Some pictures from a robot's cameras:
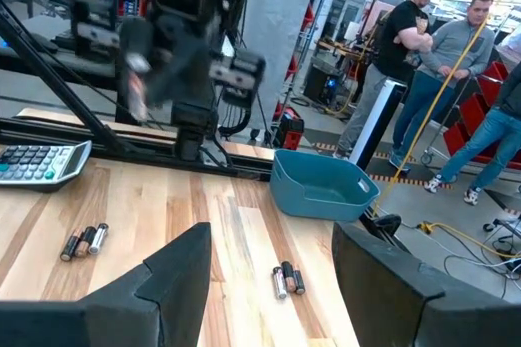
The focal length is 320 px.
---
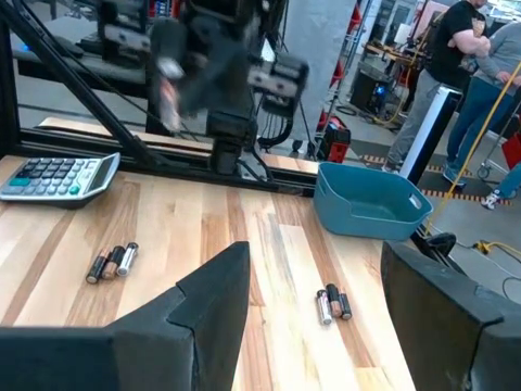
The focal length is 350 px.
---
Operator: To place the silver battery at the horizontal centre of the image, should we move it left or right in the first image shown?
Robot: right
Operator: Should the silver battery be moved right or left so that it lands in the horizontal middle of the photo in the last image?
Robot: right
